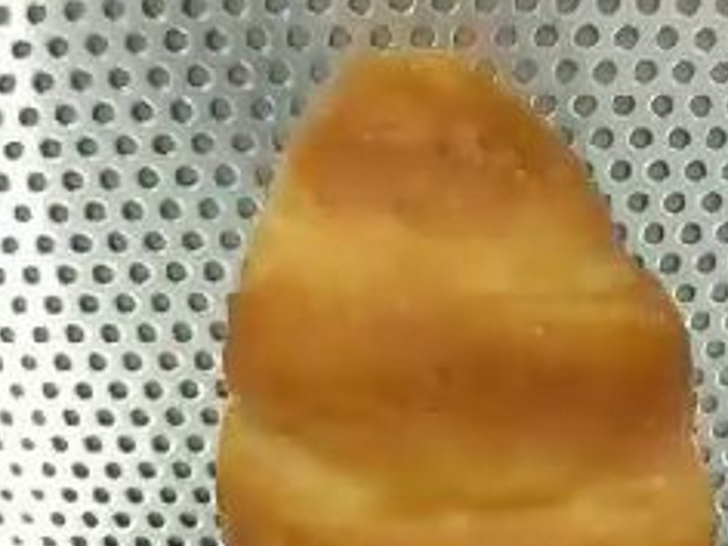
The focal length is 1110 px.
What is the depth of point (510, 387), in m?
0.091
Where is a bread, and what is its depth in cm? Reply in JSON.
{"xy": [467, 492], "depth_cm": 9.1}
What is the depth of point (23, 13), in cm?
20.8
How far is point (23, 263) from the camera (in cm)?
22.8
